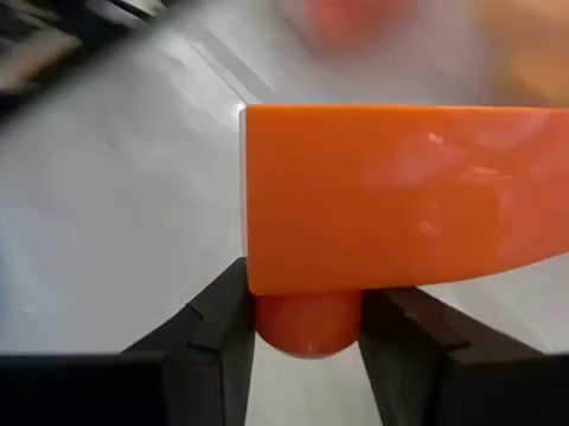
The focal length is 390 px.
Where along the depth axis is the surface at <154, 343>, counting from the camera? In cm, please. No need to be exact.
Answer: 6 cm
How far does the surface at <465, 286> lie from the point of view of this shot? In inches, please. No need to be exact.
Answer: 8 in
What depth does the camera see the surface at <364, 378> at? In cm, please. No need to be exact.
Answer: 19 cm
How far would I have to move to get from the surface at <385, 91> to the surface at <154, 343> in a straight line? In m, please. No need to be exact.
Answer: 0.27 m
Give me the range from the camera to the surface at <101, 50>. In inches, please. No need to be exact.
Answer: 18 in
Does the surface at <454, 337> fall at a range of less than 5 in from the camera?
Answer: Yes
